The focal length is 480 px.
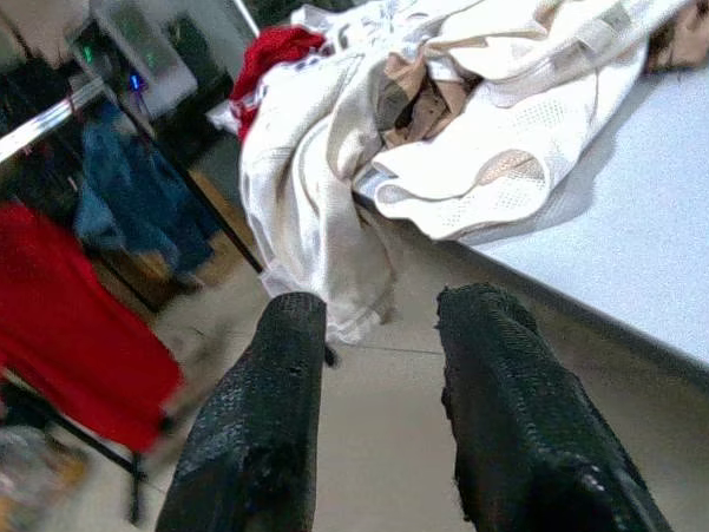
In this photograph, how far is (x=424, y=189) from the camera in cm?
32.1

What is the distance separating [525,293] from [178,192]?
1062mm

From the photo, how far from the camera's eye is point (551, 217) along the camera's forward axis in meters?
0.251

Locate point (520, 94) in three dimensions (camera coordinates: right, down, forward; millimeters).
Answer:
(110, -113, 312)

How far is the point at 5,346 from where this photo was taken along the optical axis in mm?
1057

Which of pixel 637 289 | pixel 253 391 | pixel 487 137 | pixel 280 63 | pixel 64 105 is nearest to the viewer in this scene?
pixel 253 391

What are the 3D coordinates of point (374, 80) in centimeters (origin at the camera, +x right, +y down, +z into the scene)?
(1.7, -15.7, 40.0)

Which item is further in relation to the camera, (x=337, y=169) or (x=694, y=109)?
(x=337, y=169)

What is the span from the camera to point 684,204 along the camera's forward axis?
21.8 centimetres

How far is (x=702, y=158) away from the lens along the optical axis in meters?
0.232

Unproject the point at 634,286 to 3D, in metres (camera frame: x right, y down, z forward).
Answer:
(0.118, 0.008, 0.201)

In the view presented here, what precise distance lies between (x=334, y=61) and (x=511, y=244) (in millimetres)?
396

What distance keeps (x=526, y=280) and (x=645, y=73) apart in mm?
176

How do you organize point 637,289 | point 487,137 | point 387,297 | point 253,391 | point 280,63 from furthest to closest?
point 280,63
point 387,297
point 487,137
point 637,289
point 253,391

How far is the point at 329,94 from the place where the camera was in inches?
18.91

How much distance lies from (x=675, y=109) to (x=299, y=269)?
32.7 centimetres

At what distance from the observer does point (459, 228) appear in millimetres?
273

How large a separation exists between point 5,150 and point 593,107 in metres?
1.258

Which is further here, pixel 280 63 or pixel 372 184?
pixel 280 63

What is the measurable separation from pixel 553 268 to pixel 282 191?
11.41 inches

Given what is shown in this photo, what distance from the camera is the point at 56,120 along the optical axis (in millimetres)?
1086

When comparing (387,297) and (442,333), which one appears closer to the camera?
(442,333)

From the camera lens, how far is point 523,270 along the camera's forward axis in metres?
0.237
